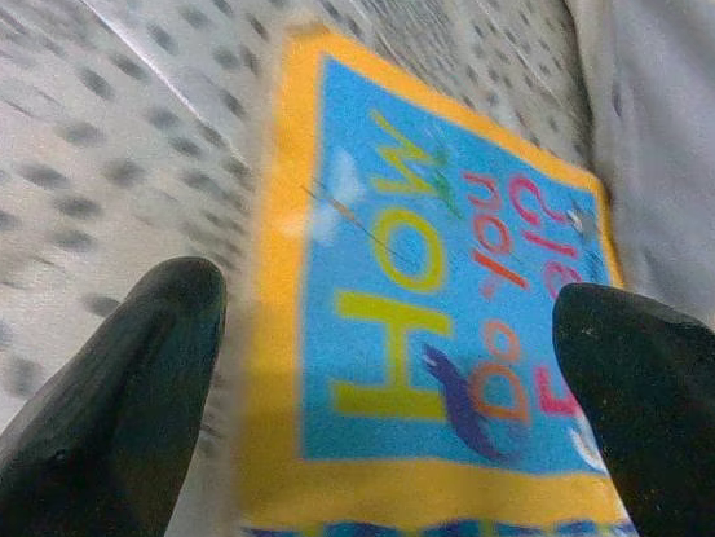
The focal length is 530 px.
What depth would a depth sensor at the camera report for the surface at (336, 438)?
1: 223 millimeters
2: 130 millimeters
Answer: 2
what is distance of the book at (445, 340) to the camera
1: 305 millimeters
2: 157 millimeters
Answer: 2
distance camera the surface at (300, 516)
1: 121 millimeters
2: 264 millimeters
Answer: 1
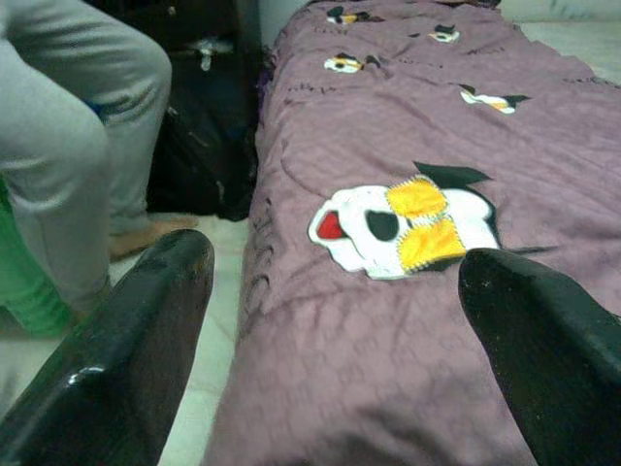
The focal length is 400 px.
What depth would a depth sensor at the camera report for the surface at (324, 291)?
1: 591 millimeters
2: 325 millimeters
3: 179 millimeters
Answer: 2
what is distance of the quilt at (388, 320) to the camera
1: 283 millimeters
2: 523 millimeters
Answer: 1
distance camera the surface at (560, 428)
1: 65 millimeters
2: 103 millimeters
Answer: 1
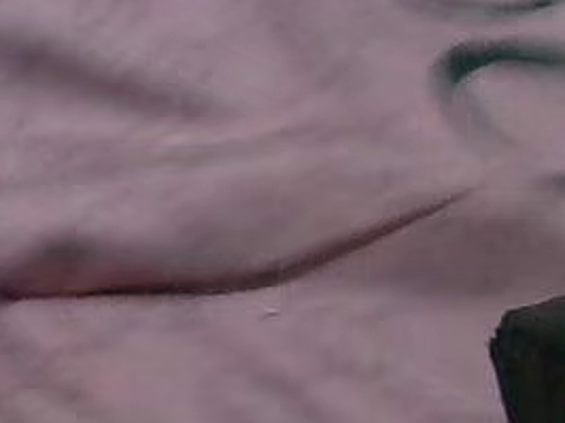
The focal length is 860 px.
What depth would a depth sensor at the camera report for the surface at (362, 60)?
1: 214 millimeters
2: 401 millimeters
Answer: 1
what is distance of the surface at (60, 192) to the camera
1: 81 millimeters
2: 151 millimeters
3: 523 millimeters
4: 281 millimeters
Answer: 2
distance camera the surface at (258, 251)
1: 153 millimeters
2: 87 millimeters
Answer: 1
